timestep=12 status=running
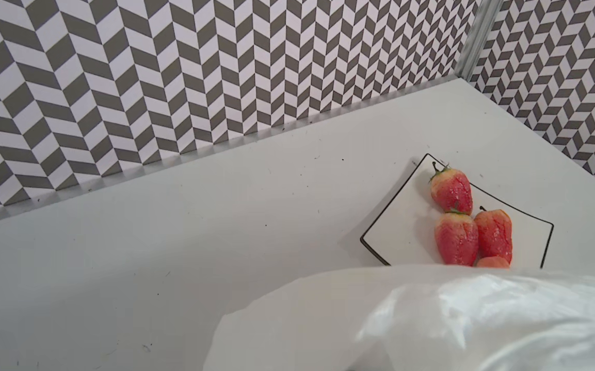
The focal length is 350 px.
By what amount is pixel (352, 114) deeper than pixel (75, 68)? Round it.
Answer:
21 centimeters.
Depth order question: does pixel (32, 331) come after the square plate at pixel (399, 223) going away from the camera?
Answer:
No.
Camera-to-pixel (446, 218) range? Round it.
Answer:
43 centimeters.
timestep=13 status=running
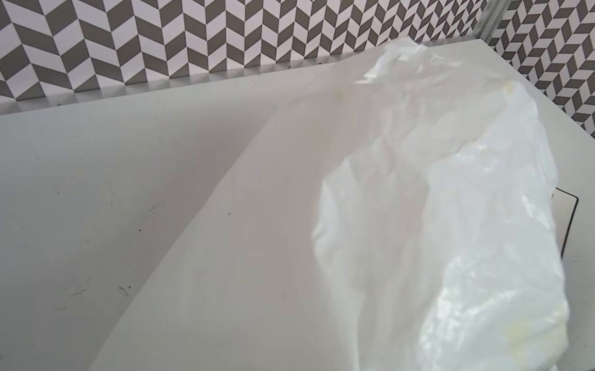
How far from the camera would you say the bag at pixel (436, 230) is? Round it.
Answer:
8 centimeters.
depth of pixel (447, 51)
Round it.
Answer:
63 centimeters.
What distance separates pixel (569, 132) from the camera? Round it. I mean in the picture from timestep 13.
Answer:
55 centimeters.
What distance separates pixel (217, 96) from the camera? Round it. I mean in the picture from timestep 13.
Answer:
44 centimeters.
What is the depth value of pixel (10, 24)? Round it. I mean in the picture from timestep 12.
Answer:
36 centimeters.
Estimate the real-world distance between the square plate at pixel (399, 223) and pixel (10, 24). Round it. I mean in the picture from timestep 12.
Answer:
46 centimeters.
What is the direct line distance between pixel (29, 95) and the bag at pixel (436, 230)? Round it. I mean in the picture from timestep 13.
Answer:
46 centimeters.
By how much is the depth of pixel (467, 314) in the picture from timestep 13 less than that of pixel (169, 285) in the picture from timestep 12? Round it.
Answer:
32 centimeters.
